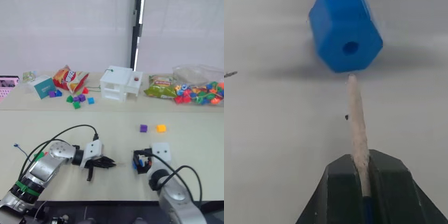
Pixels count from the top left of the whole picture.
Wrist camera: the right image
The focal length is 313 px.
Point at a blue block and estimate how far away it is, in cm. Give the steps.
Location: (345, 28)
Edge pixels: (314, 40), (370, 16)
Size in the image = √((370 - 314)² + (40 - 16)²) = 61 px
Physical size ≈ 2.8 cm
Distance = focal length × physical size / size in the image = 313 × 2.8 / 61 = 14.4 cm
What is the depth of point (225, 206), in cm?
11.4
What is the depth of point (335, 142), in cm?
12.8
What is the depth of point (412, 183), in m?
0.074
